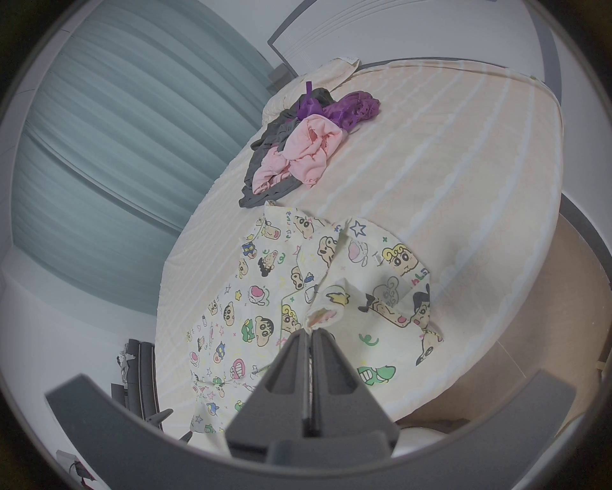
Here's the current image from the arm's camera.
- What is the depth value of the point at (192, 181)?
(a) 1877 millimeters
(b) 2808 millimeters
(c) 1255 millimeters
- c
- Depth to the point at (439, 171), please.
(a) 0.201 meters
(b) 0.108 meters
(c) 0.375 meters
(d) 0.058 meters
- a
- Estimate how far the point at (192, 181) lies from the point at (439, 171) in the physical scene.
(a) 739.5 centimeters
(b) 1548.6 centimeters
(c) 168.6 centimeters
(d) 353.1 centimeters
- c
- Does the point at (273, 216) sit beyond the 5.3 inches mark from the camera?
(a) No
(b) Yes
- b
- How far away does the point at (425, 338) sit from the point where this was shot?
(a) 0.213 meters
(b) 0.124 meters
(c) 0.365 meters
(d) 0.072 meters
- b
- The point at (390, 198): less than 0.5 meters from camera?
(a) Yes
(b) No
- a
